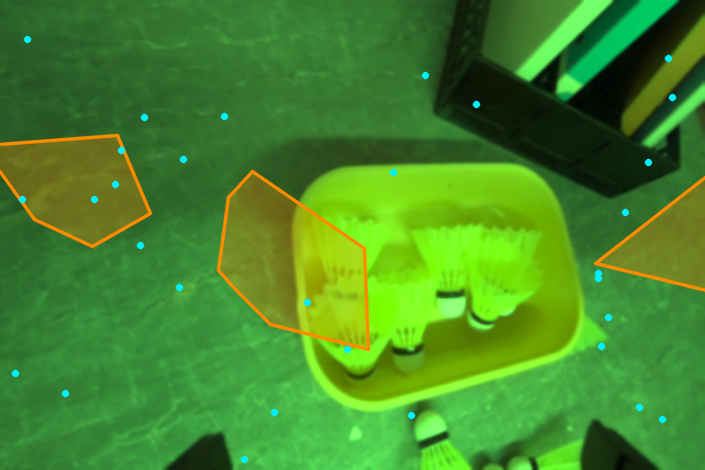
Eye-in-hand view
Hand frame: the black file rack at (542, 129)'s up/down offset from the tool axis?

Up by 0.9 centimeters.

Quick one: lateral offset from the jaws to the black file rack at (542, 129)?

Right by 14.1 centimeters.

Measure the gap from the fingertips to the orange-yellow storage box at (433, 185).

Approximately 26.0 centimeters.

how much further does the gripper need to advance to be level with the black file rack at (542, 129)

Approximately 33.2 centimeters.

